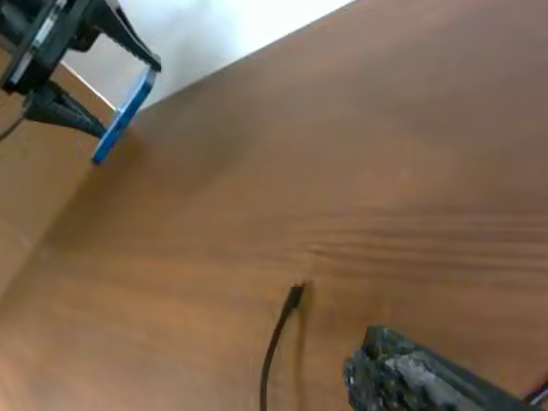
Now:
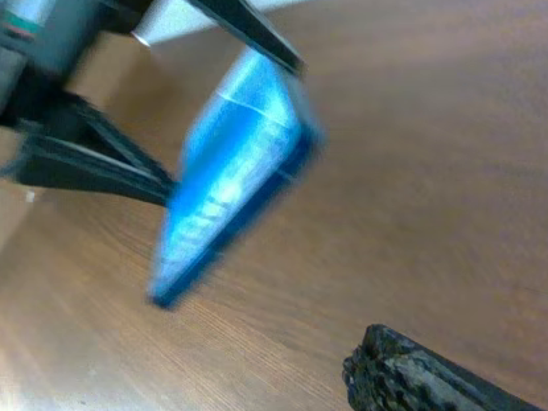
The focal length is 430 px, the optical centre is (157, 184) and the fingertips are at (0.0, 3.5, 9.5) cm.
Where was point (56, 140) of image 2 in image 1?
[44, 99]
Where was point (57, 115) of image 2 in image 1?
[46, 91]
